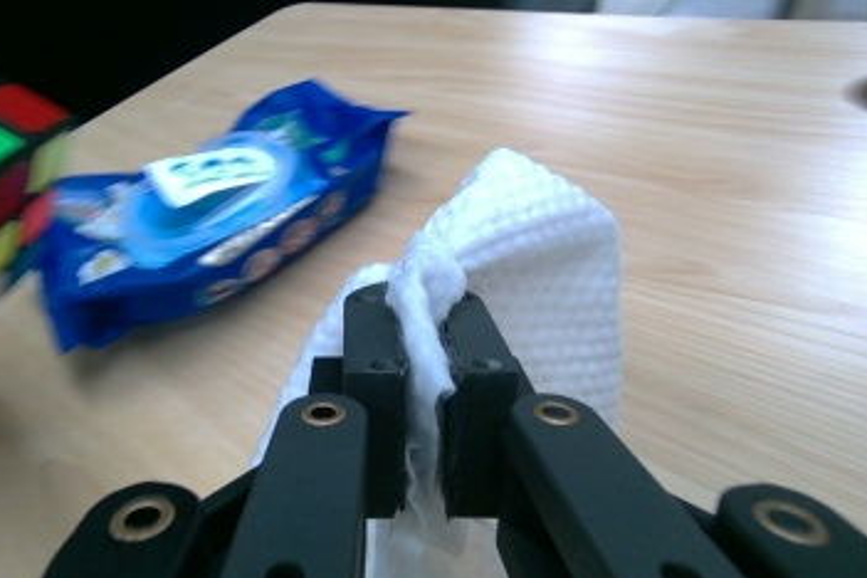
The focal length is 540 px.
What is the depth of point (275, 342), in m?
0.248
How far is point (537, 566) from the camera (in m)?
0.063
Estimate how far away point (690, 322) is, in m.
0.206
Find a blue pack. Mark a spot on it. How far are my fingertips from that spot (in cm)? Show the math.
Where the fingertips would meet: pixel (406, 327), depth ~ 11.2 cm
Blue pack: pixel (171, 233), depth ~ 26.8 cm
Ahead = object depth - fingertip depth = 26.8 - 11.2 = 15.6 cm
Right of the fingertips ~ -10.5 cm
Down from the fingertips ~ -3.8 cm
Total distance = sqrt(ahead**2 + right**2 + down**2) = sqrt(15.6**2 + (-10.5)**2 + (-3.8)**2) = 19.2 cm
